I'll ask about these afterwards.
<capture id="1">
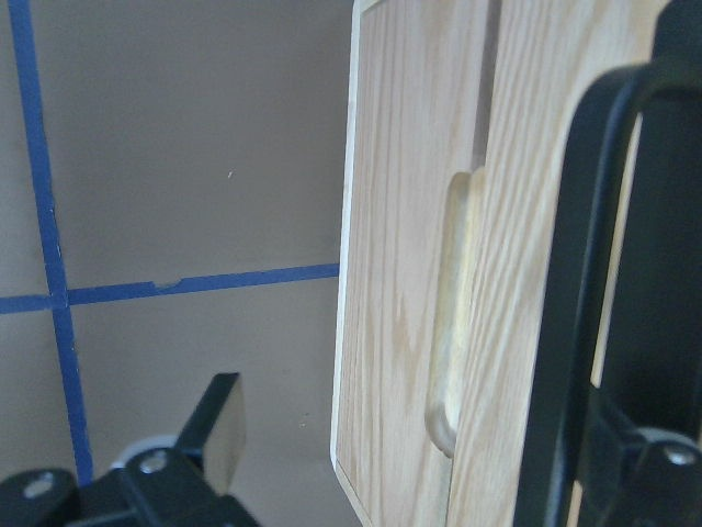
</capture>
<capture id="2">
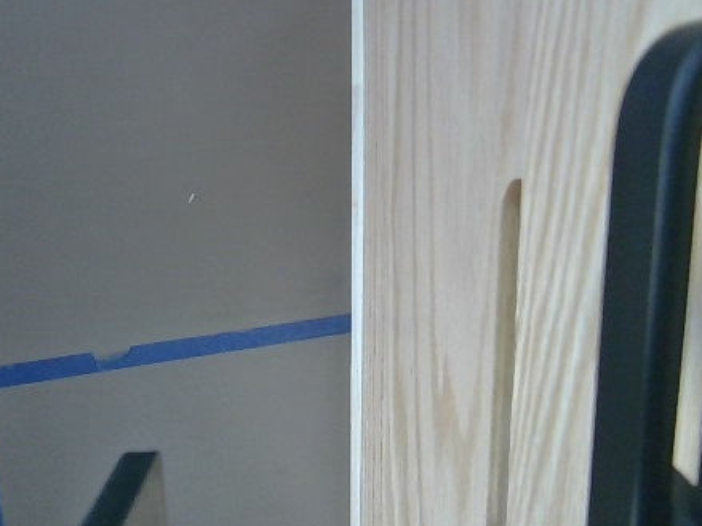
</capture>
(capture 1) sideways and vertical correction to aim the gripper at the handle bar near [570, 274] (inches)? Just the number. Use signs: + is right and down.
[+1.4, -1.7]

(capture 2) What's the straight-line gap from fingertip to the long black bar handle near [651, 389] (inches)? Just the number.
2.4

